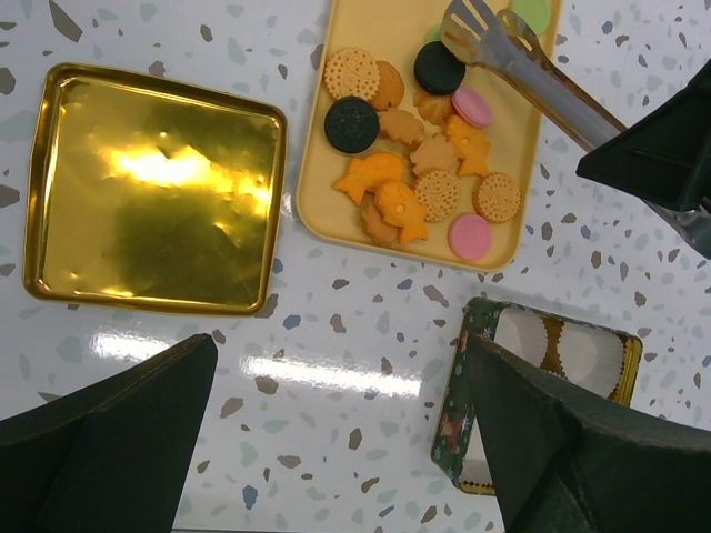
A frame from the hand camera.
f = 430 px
Operator: Which direction should the gripper move sideways to give the yellow tray at pixel (157, 172) a wide berth?
a) right
b) left
Robot: a) right
Operator: Can you say whether moving the gripper left would take it away from the black cookie at pixel (440, 72)?
a) Yes
b) No
Robot: a) Yes
Operator: Horizontally, relative to the yellow tray at pixel (157, 172), is the orange fish-shaped cookie at pixel (381, 167) left or right in the picture?
a) right
b) left
Robot: a) right
Operator: In the picture, does the path from the orange fish-shaped cookie at pixel (381, 167) to the black cookie at pixel (440, 72) go down or up?
a) up
b) down
Robot: a) up
Operator: Using the black cookie at pixel (440, 72) as the anchor, which vertical direction in the image is the yellow tray at pixel (157, 172)? Pick up or down.
a) up
b) down
Robot: b) down
